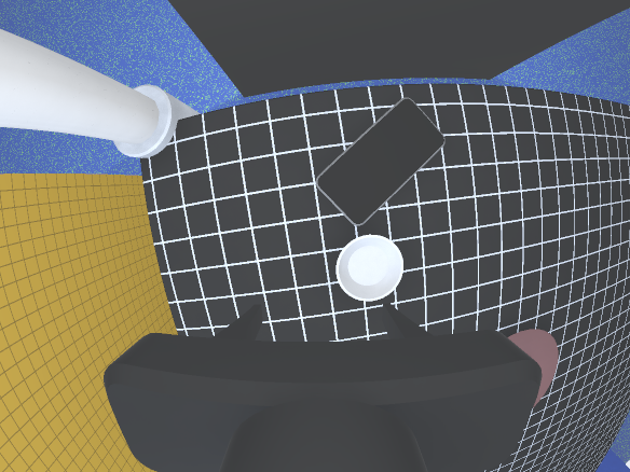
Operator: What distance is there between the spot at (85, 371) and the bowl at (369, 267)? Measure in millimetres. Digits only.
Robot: 532
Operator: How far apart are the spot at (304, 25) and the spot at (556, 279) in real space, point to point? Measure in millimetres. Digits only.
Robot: 752
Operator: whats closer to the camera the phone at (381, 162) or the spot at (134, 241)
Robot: phone at (381, 162)
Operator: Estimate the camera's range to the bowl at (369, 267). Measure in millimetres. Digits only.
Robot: 339
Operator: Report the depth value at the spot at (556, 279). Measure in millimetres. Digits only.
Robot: 351
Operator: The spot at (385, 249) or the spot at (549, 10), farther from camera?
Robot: spot at (549, 10)
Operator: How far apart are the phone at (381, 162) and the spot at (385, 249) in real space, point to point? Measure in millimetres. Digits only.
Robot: 98
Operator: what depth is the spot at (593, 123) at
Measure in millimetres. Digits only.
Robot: 312
